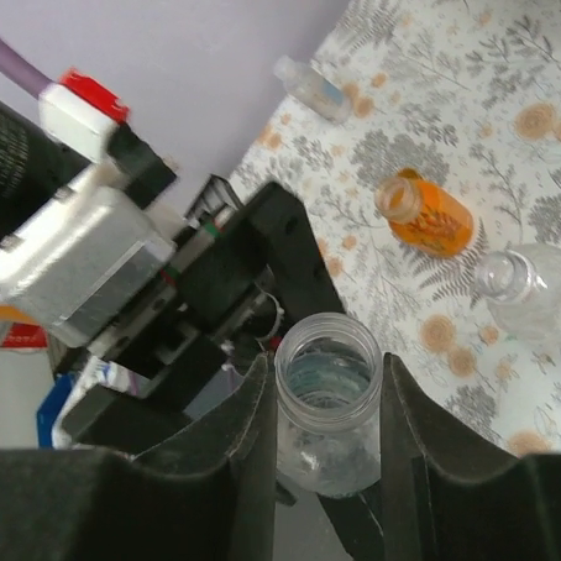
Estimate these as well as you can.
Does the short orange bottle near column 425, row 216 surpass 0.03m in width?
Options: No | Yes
Yes

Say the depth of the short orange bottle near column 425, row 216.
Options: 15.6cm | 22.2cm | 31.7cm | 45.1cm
45.1cm

